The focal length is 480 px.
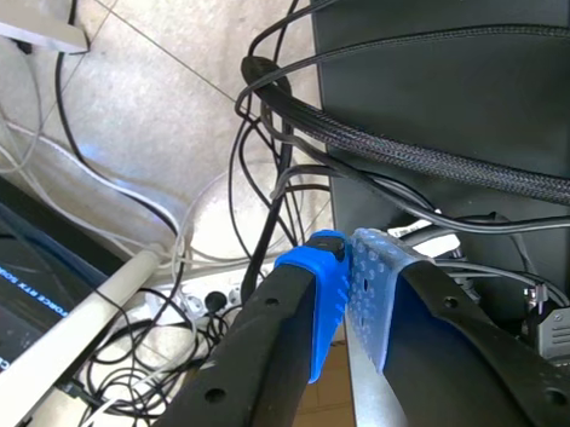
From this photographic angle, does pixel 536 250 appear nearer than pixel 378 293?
No

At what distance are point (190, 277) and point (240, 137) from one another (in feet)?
0.826

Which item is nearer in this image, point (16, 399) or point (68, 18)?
point (16, 399)

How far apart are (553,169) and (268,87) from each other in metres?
0.192

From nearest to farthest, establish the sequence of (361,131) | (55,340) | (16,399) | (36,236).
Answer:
(361,131) < (16,399) < (55,340) < (36,236)

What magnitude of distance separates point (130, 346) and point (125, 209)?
9.56 inches

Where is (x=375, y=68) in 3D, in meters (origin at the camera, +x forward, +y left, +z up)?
(0.286, -0.055, 0.087)

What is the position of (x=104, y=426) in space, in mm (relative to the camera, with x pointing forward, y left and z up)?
(878, 334, -395)

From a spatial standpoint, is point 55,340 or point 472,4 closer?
point 472,4

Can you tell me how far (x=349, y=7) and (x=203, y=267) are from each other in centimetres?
61.3

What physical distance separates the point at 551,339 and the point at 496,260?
0.202ft

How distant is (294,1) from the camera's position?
28.40 inches

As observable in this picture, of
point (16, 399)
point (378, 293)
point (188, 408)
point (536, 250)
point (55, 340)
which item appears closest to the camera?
point (188, 408)

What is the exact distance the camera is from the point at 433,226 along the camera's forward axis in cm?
27.4

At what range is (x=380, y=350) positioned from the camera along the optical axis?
0.108 meters

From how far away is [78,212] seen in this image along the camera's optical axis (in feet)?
2.700

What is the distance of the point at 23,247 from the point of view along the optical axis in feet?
2.412

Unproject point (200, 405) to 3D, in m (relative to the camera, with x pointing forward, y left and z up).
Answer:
(0.063, 0.011, -0.026)

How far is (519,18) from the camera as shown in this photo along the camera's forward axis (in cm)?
27.5

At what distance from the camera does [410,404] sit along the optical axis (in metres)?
0.095

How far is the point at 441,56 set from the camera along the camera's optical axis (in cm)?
28.3

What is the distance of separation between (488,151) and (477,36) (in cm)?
6.9

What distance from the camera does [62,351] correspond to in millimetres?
514
